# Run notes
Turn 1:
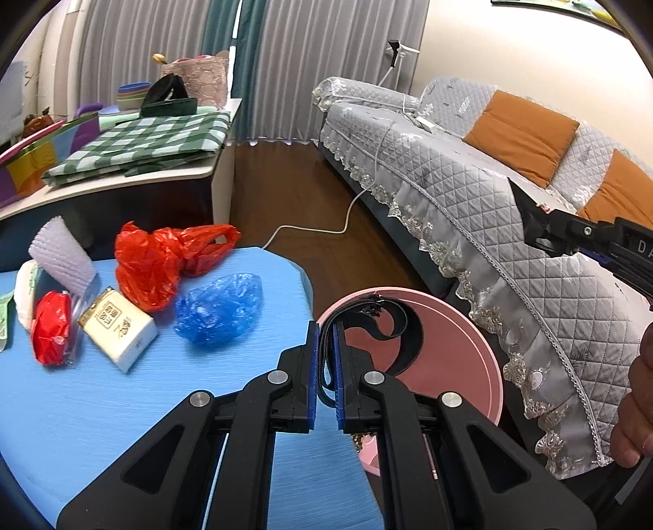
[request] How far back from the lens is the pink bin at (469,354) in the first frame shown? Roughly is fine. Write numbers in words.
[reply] twelve inches
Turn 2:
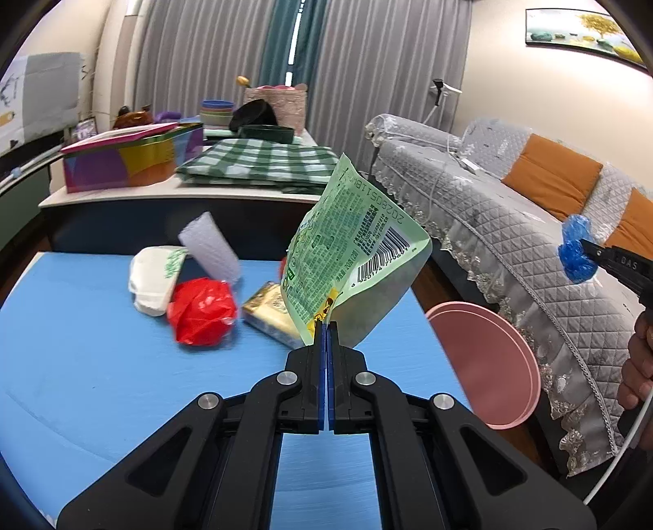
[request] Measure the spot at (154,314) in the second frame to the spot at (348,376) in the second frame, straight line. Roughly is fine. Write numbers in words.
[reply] ten inches
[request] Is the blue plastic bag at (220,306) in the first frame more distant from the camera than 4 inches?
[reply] yes
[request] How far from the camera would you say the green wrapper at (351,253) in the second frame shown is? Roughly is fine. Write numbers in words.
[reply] five inches
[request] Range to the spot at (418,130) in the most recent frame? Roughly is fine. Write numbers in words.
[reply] fifty-nine inches
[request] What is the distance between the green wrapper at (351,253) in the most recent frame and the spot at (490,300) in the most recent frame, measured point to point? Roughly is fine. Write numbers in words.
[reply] twenty-eight inches
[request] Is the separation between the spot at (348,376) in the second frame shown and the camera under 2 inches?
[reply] no
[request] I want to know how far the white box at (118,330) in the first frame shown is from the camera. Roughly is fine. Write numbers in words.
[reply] six inches
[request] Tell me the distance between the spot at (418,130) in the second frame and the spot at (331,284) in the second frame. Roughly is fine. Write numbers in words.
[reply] seventy inches
